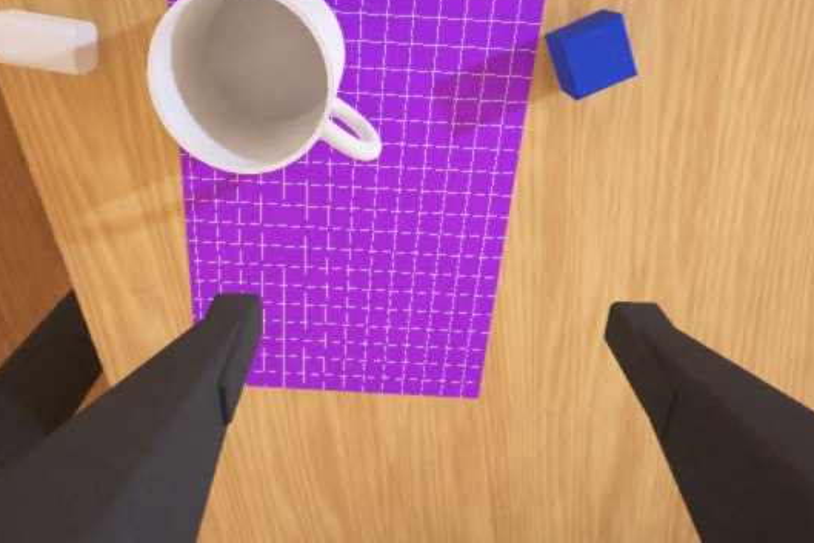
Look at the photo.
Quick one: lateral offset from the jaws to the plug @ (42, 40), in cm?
Left by 21.0 cm
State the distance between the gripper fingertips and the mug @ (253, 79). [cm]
31.0 cm
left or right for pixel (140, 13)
Left
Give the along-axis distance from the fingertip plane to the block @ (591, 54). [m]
0.267 m
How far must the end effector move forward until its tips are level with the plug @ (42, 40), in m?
0.262 m
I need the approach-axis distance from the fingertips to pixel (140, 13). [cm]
29.8 cm
